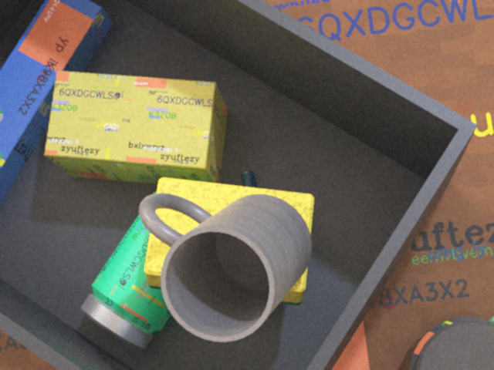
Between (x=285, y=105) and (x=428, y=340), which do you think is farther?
(x=285, y=105)

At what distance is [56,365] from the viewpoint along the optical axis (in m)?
0.589

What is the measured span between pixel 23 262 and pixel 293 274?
27.9cm

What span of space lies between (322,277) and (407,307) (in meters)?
0.067

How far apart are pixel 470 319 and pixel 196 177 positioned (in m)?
0.233

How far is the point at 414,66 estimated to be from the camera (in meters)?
0.781

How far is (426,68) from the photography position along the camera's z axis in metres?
0.779

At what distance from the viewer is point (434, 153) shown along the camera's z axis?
677 millimetres

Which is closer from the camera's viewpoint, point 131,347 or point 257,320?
point 257,320

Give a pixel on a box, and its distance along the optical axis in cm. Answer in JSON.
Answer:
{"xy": [137, 128], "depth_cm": 71.2}

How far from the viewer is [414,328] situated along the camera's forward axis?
0.739 m

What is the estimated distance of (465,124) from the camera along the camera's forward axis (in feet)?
1.950

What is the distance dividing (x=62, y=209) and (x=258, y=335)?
18.6cm

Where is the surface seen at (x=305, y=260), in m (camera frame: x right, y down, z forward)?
(0.036, 0.047, 0.616)

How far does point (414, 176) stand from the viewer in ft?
2.493

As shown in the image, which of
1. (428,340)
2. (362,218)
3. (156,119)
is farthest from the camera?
(362,218)

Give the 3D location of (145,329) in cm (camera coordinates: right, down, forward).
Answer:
(-7.4, 10.5, 71.4)

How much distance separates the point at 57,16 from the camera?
30.57 inches
